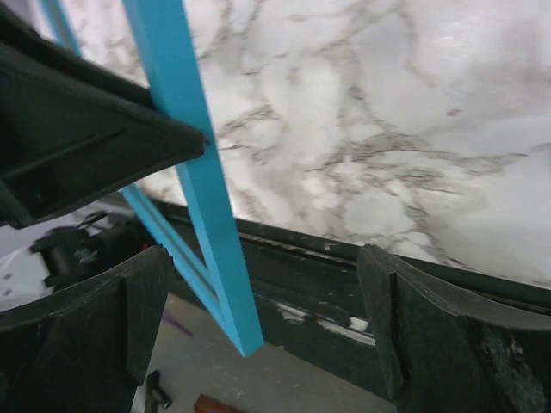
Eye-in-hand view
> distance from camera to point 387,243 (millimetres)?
Approximately 267 mm.
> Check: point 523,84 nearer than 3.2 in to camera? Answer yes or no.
No.
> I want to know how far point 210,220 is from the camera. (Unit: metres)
Approximately 0.193 m.
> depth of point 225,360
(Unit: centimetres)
Approximately 47.7 cm.
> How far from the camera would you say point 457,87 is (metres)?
Approximately 0.207 m.
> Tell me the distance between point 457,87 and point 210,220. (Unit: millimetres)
Approximately 171 mm.
